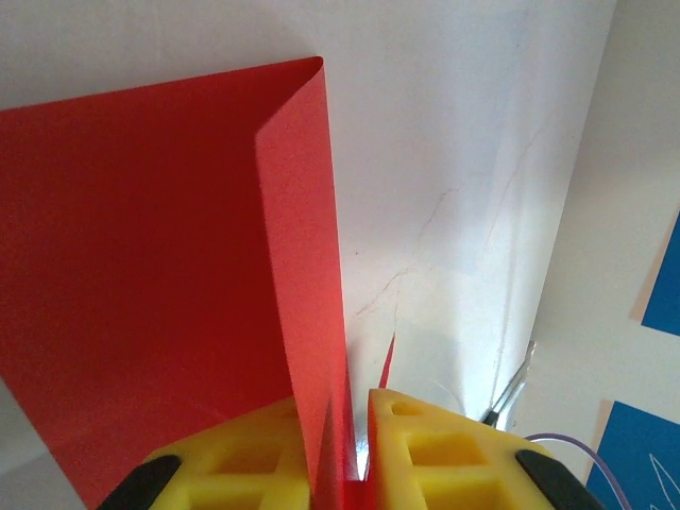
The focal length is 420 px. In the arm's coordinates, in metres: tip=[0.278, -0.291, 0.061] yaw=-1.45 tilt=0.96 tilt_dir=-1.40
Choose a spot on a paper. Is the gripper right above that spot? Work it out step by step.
Paper: at (171, 296)
Spot straight below the gripper: (230, 351)
Error right in the picture ~ -0.012 m
Error up in the picture ~ 0.023 m
Picture right, in the arm's axes = (cos(yaw), sin(yaw)) = (cos(-1.45), sin(-1.45)) = (0.121, -0.993)
Picture up, in the arm's axes = (-sin(yaw), cos(yaw)) = (0.993, 0.121)
Move = error right * picture right + error up * picture up = -0.012 * (0.121, -0.993) + 0.023 * (0.993, 0.121) = (0.021, 0.015) m
Target = tip + move = (0.278, -0.291) + (0.021, 0.015) = (0.299, -0.276) m
Distance to move = sqrt(0.021**2 + 0.015**2) = 0.026 m
Lined up (within 0.02 m)? 0.026 >= 0.02, so no
